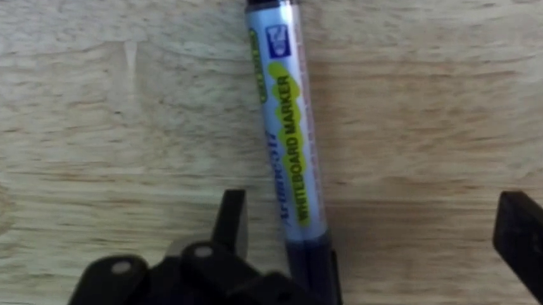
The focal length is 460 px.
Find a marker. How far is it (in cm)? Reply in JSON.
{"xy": [272, 10], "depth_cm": 14.7}
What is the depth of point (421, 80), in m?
0.170
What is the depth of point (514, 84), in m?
0.170
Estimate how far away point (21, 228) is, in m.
0.192
